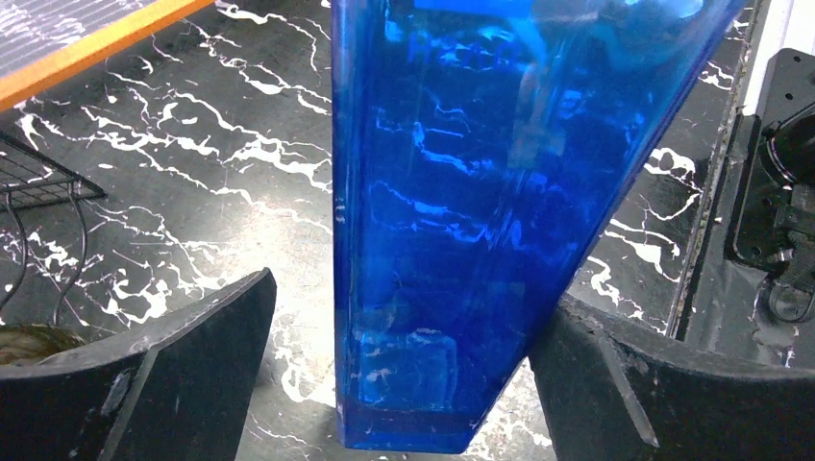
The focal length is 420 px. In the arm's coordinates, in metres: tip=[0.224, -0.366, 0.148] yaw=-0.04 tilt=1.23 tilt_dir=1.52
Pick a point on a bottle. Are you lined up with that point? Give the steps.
Bottle: at (507, 98)
Spot straight below the gripper: (393, 283)
Offset right in the picture ≈ 0.018 m
Offset up in the picture ≈ 0.010 m
Picture right, in the arm's axes = (cos(yaw), sin(yaw)) = (cos(-0.04), sin(-0.04)) = (0.999, -0.040)
Picture up, in the arm's axes = (-sin(yaw), cos(yaw)) = (0.040, 0.999)
Move = offset right × picture right + offset up × picture up = 0.018 × (0.999, -0.040) + 0.010 × (0.040, 0.999) = (0.018, 0.009) m
New position = tip + move = (0.224, -0.366) + (0.018, 0.009) = (0.242, -0.357) m
Distance to move = √(0.018² + 0.009²) = 0.02012 m
Lined up (within 0.02 m)? 0.02012 ≥ 0.02, so no
